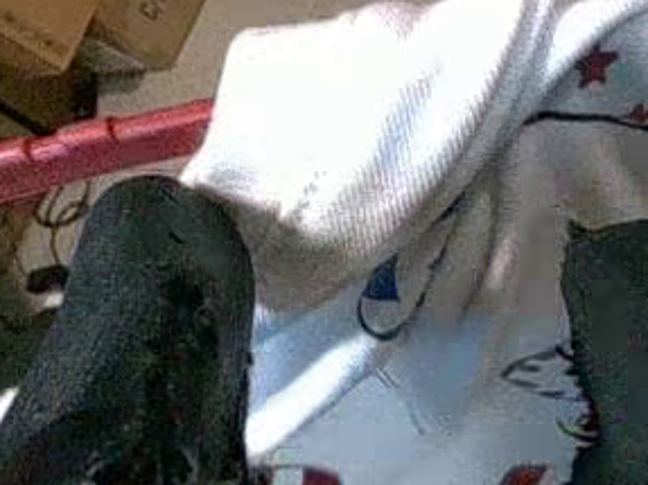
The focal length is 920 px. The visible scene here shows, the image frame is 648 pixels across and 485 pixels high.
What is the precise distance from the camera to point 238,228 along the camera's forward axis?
9.3cm

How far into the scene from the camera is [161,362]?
68mm

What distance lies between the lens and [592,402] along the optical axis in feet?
0.287

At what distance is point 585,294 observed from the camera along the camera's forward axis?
9.0 centimetres

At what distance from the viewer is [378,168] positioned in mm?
94

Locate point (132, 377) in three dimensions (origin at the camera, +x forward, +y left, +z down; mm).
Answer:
(66, 14, 9)

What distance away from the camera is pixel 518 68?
0.097m

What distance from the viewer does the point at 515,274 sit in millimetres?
129

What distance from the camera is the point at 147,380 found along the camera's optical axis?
0.218ft

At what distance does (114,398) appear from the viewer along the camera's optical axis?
65 millimetres

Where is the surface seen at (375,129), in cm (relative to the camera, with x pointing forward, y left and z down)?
(9.3, -0.5, -1.2)
